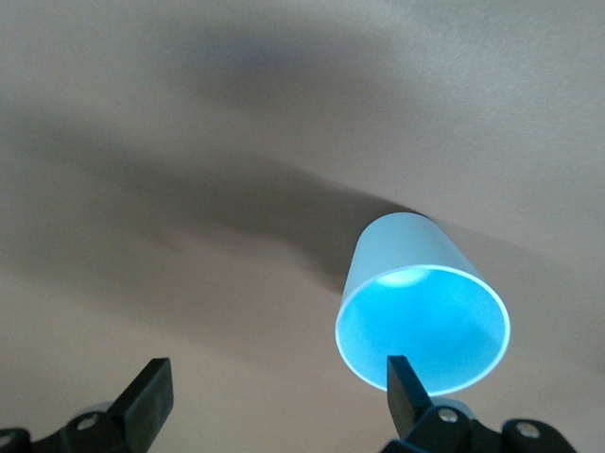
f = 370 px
Operator: Are the gripper and the light-blue cup aligned to within 30 millimeters?
[1] Yes
[2] No
Robot: [2] No
Operator: Depth estimate for the light-blue cup, please.
[1] 325 millimeters
[2] 229 millimeters
[3] 162 millimeters
[4] 114 millimeters
Robot: [2] 229 millimeters
